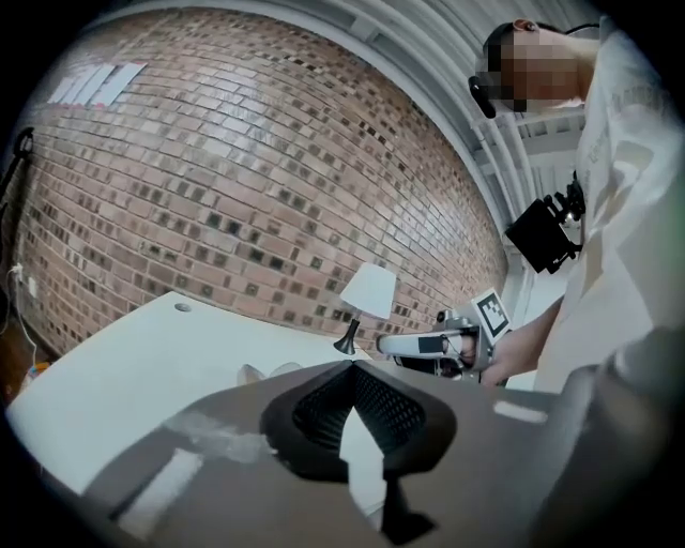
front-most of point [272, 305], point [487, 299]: point [487, 299]
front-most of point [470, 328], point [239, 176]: point [470, 328]
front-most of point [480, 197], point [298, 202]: point [298, 202]
